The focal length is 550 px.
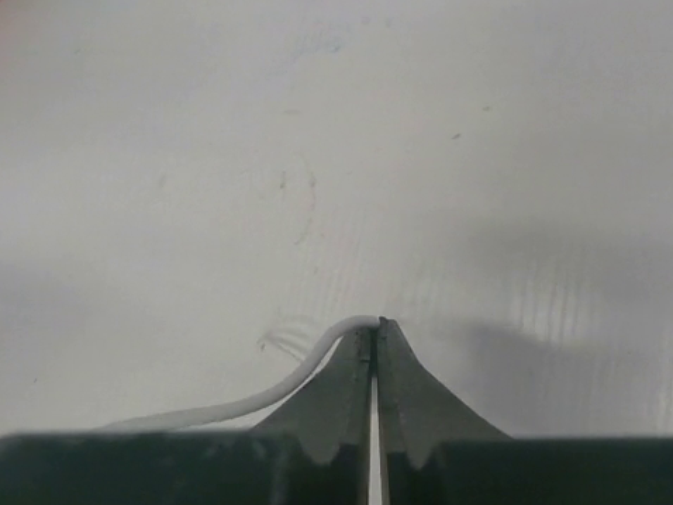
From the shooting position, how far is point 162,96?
1.023 ft

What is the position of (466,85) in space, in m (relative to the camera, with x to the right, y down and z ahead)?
(0.055, -0.070, 0.229)

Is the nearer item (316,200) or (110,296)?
(316,200)

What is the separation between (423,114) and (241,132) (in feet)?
0.316

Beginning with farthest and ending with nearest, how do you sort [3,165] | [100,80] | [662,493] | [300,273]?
[3,165] → [100,80] → [300,273] → [662,493]

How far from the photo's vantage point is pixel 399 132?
0.240 m

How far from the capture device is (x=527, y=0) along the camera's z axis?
8.76 inches

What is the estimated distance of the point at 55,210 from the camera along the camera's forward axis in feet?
1.111

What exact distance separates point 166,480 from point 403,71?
0.235 metres

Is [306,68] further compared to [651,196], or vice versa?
[306,68]

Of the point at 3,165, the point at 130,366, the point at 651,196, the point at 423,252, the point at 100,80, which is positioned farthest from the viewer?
the point at 3,165

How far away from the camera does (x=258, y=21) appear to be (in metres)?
0.288

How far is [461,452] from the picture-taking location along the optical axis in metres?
0.032

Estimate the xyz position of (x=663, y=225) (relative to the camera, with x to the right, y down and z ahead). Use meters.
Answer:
(0.116, -0.010, 0.185)

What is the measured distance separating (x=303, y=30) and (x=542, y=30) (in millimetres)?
116

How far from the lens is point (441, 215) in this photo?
0.738 feet

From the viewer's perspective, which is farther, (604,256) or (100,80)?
(100,80)

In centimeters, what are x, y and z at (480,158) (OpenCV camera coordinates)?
(5.9, -3.8, 22.1)

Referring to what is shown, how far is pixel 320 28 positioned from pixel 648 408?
218mm

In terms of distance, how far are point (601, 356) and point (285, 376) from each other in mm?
133

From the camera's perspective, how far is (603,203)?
0.643 feet

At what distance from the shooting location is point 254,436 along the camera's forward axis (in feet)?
0.112

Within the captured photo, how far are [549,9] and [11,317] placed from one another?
33.6 centimetres
